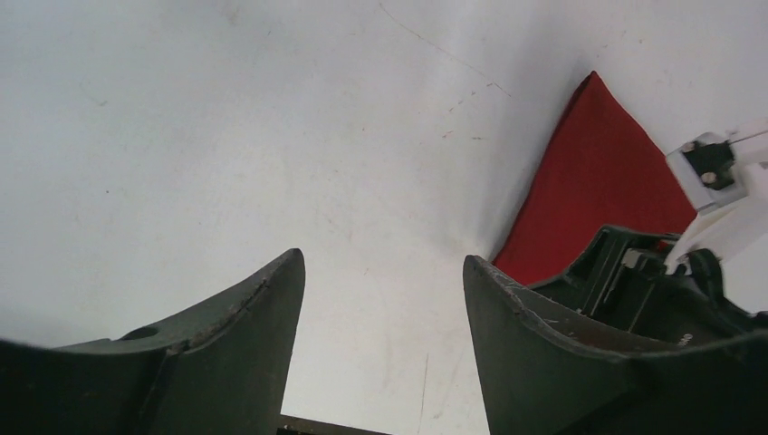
How far must the jaws travel forward to reach the level of the red cloth at pixel (603,180), in mm?
=> 200 millimeters
In this wrist-cam shot, is the red cloth at pixel (603,180) on the left or the right side of the fingers?
=> Right
